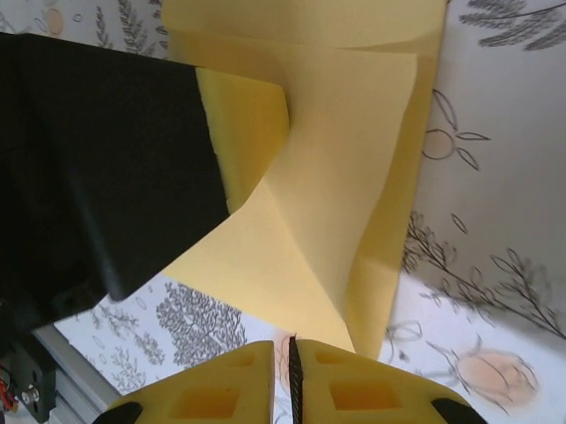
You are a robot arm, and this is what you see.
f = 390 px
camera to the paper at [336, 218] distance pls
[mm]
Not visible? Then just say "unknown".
Maybe 121 mm.
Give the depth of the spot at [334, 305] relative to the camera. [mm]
130 mm from the camera.
